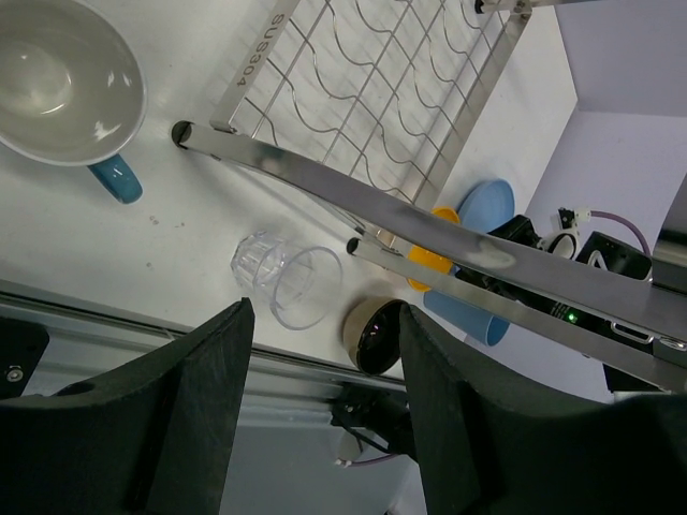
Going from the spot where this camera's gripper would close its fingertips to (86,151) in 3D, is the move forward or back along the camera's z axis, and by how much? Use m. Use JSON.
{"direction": "forward", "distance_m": 0.081}

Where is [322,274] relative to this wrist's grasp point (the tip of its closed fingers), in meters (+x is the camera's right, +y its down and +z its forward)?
(-0.018, 0.000, 0.381)

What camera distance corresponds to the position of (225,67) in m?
0.36

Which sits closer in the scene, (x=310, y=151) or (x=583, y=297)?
(x=583, y=297)

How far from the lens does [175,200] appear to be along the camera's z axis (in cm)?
37.1

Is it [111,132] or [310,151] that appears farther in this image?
[310,151]

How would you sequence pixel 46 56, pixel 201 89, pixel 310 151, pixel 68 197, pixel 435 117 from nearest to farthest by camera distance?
pixel 46 56, pixel 68 197, pixel 201 89, pixel 310 151, pixel 435 117

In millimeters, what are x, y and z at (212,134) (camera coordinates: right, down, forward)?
(-100, -97, 322)

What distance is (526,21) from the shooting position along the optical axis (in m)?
0.56

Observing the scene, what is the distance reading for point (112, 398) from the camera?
2.62 inches

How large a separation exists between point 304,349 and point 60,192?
33.5cm

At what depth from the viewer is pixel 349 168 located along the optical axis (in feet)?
1.65

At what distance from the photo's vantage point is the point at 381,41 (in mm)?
473

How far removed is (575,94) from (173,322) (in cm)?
93.0

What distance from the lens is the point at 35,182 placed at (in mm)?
297

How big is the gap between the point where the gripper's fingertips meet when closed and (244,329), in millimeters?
29

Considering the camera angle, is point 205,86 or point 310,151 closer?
point 205,86

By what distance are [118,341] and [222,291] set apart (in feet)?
0.35

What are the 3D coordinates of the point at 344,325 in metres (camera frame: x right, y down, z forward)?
(0.003, 0.092, 0.593)

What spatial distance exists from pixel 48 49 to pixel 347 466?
686mm

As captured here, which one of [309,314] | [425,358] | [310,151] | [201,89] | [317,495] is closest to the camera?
[425,358]

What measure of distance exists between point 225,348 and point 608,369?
1.482ft

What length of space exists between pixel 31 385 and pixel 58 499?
358mm

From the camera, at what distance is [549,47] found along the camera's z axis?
2.485 feet

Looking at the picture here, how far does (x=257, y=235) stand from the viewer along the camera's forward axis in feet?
1.44

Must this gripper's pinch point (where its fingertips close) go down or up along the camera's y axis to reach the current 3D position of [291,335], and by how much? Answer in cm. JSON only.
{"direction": "down", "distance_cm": 7.6}

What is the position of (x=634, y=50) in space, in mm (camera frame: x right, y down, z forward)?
(519, -371, 736)
